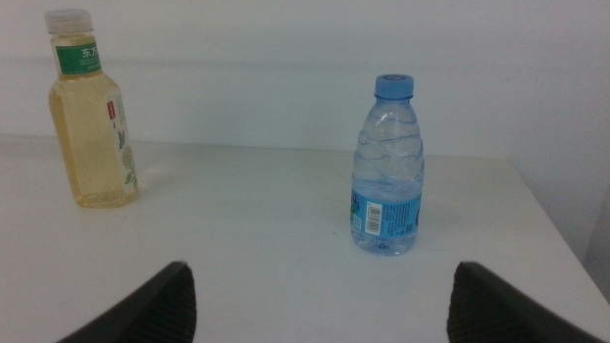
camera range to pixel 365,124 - 39.2 centimetres.
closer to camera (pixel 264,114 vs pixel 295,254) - Pixel 295,254.
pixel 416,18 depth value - 56.2 centimetres.
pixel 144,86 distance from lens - 63.5 centimetres.
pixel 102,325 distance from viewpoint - 8.3 centimetres.
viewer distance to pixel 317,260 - 41.2 centimetres.
